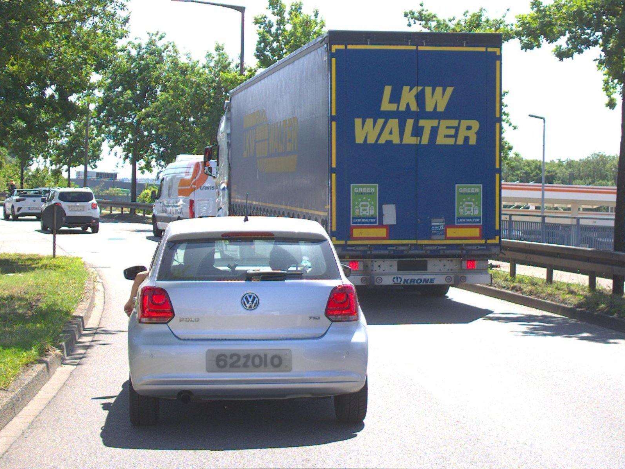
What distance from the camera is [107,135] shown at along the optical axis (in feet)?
215

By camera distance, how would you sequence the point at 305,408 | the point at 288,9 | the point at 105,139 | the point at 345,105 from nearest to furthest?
1. the point at 305,408
2. the point at 345,105
3. the point at 288,9
4. the point at 105,139

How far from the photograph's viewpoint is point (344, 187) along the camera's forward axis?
19.1 m

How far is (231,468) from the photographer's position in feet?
27.1

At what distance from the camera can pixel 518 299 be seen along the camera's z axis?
2138 cm

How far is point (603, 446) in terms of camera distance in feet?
28.5

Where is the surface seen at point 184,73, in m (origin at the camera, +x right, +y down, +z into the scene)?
(-6.24, -7.80, 65.18)

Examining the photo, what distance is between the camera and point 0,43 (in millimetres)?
18065

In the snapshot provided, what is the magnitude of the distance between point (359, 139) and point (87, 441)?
10.8m

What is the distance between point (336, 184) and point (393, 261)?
482 centimetres

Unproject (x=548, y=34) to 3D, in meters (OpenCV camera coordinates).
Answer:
(3.60, -3.03, 20.42)

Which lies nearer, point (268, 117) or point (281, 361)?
point (281, 361)

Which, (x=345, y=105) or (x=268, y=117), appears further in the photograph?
(x=268, y=117)

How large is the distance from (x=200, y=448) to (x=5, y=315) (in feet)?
24.7

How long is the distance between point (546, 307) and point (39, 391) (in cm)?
1087

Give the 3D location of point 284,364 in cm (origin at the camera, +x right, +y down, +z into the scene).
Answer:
(-18, 84, 869)

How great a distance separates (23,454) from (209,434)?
1.37 m

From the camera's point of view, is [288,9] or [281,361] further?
[288,9]

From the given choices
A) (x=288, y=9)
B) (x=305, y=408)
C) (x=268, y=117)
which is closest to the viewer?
(x=305, y=408)

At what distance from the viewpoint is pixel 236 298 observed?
874cm

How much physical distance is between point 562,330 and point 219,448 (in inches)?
361

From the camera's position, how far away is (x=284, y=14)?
143 feet

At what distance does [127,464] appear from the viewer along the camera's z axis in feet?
26.5
